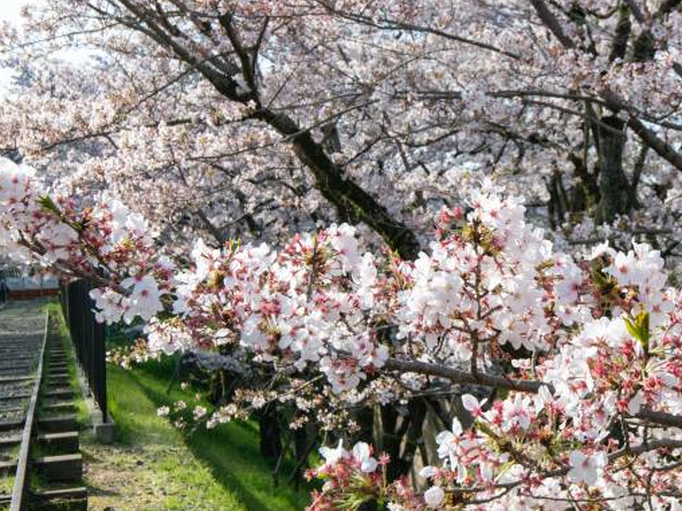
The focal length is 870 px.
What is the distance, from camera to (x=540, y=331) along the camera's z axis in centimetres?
291

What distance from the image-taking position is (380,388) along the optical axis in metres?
6.39

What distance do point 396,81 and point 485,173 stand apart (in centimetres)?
205

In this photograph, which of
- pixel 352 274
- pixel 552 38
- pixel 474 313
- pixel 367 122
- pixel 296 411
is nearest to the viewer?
pixel 474 313

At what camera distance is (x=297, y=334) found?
9.56 feet

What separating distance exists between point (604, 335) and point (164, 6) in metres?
7.65

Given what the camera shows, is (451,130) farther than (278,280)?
Yes

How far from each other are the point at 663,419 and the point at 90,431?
9998 mm

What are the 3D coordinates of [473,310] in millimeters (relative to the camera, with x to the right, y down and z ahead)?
(441, 182, 2859)

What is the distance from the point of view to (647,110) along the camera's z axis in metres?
6.84

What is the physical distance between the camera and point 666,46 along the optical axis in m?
7.29

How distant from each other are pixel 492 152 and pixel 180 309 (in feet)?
32.3

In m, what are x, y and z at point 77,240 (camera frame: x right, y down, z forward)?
(-0.91, -0.05, 3.09)

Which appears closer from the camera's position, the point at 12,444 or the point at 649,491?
the point at 649,491

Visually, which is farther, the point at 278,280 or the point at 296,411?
the point at 296,411

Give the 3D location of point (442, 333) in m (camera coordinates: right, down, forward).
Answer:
(0.36, 0.27, 3.03)

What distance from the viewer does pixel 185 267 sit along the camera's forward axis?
3.32 metres

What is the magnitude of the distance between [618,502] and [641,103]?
427 cm

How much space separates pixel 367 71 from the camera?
11.2 metres

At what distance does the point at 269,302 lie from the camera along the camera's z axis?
2.95 meters

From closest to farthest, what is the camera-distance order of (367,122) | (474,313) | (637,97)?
1. (474,313)
2. (637,97)
3. (367,122)

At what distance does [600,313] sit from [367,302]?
2.66ft

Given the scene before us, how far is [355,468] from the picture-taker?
2.80 meters
